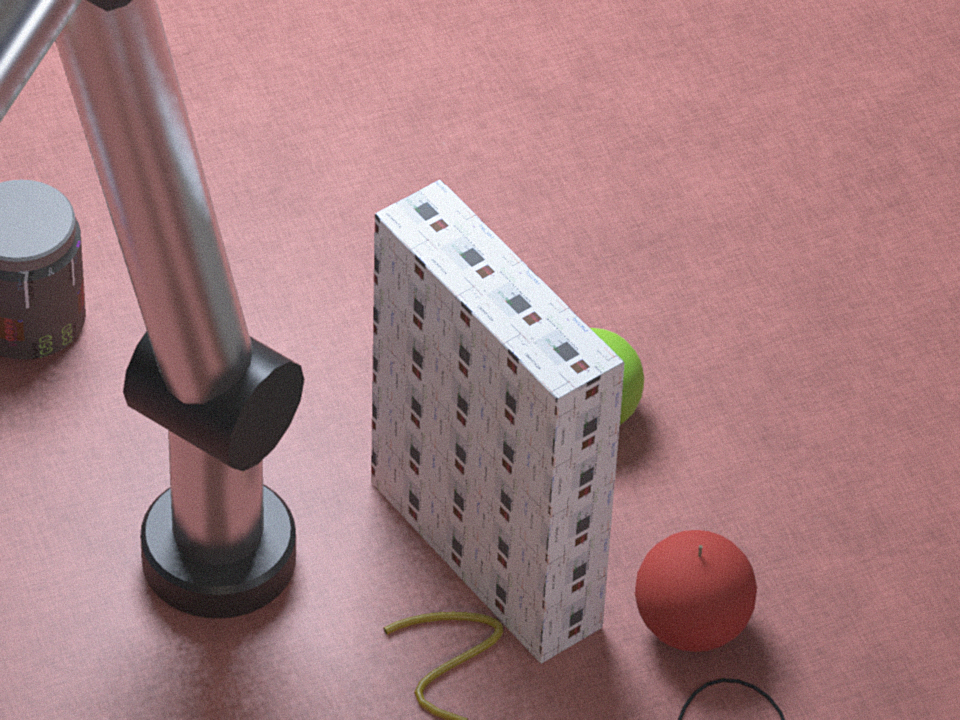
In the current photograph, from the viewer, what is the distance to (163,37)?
251.1cm

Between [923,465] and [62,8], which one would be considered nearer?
[62,8]

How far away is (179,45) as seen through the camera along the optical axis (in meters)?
3.332

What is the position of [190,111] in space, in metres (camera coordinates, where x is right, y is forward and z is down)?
(-0.223, 3.286, -0.191)

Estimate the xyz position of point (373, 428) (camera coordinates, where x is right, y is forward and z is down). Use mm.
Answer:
(-75, 3000, 48)

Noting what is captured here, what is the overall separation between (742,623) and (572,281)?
0.368 m

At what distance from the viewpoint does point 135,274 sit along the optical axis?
2.694 meters

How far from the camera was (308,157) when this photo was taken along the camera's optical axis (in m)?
3.257

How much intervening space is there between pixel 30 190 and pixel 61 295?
79 millimetres

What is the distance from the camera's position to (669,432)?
10.126 ft

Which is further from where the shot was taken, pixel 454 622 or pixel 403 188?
pixel 403 188

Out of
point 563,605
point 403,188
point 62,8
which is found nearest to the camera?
point 62,8

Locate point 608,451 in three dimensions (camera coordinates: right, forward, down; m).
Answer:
(0.085, 2.816, 0.060)

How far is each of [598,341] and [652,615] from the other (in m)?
0.245

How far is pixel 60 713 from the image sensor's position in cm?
290.6

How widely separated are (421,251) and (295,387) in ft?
0.428

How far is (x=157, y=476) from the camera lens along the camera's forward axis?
119.92 inches

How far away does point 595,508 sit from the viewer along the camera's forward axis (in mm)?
2854

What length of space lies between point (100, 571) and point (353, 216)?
15.13 inches

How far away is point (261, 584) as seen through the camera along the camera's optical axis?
2946 millimetres

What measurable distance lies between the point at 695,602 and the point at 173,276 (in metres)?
0.460

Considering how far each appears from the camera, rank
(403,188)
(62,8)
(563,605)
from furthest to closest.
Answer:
(403,188)
(563,605)
(62,8)
